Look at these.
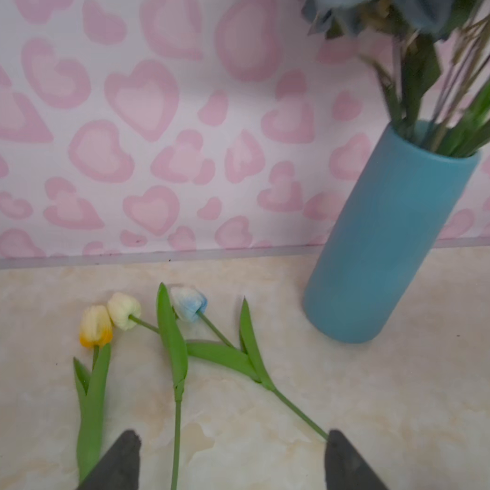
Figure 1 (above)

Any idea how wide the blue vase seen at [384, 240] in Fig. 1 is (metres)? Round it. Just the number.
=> 0.08
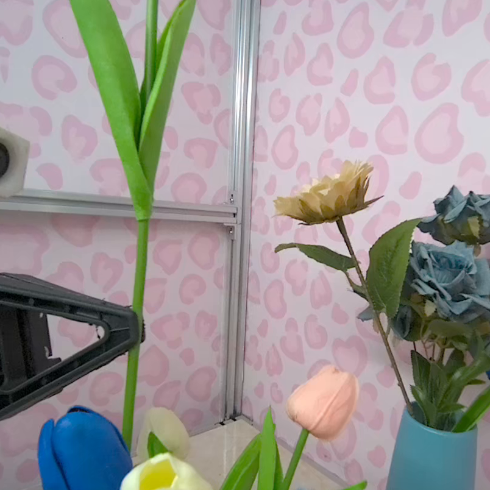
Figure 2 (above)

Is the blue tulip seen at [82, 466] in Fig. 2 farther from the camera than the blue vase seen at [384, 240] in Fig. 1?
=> Nope.
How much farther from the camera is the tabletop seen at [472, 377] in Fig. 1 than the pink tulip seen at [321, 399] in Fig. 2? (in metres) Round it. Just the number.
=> 0.12
